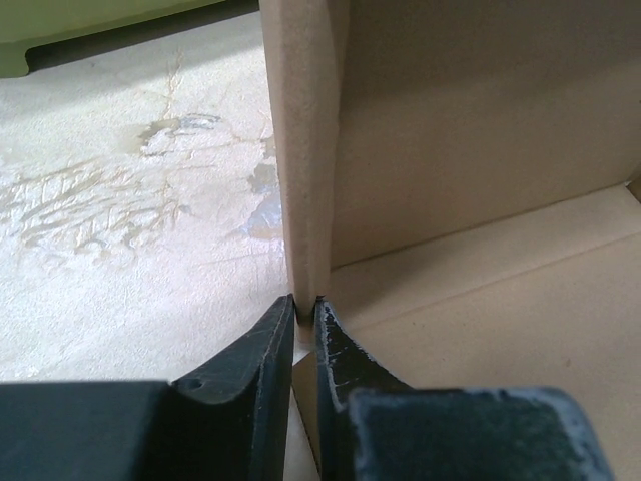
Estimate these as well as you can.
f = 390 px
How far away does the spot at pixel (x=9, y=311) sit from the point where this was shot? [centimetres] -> around 16.0 centimetres
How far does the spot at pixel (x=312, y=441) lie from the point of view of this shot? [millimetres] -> around 146 millimetres
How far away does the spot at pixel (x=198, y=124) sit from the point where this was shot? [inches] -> around 8.6 inches
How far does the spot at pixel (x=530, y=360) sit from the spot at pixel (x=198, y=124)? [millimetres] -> around 203 millimetres
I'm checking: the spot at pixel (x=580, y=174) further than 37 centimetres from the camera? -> no
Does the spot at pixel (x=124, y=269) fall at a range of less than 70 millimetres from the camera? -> no
